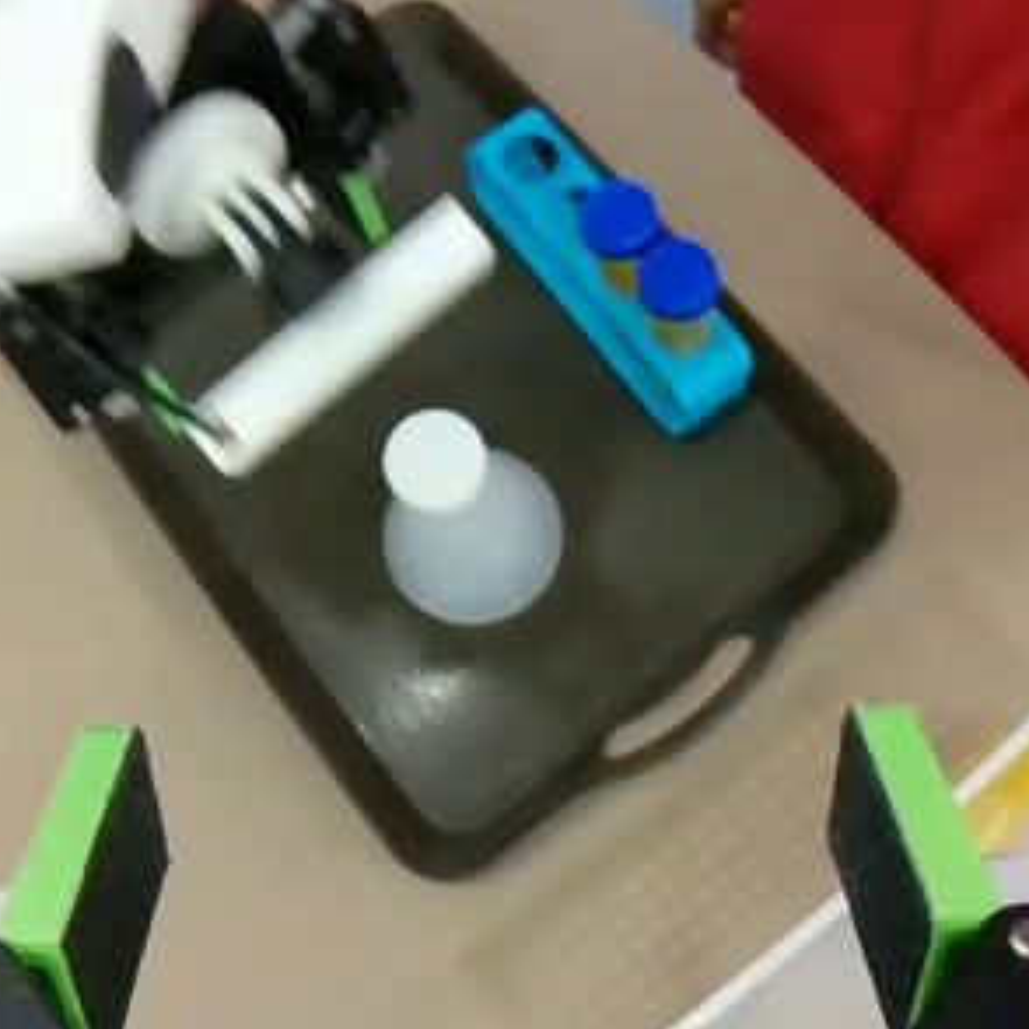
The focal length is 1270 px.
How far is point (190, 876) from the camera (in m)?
0.565
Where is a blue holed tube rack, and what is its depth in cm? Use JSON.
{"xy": [642, 292], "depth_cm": 51.8}
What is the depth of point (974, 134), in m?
0.555
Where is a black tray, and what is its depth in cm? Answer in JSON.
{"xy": [463, 736], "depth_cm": 57.2}
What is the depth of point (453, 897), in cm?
55.0
